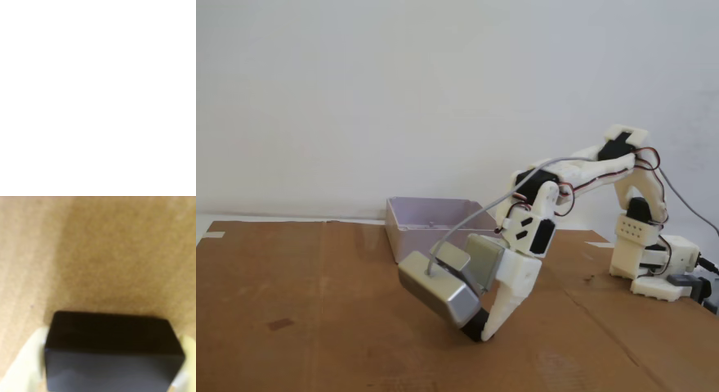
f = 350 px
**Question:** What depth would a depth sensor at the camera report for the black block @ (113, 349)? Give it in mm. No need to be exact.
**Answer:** 97 mm.

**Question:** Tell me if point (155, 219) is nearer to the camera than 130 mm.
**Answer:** Yes.

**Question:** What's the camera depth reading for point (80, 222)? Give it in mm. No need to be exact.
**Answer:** 93 mm.

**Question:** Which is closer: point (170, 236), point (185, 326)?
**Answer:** Point (170, 236).

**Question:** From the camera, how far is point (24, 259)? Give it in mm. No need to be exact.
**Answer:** 97 mm.

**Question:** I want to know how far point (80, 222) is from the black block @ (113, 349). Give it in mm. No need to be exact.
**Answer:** 36 mm.

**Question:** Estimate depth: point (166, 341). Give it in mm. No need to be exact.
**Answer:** 103 mm.

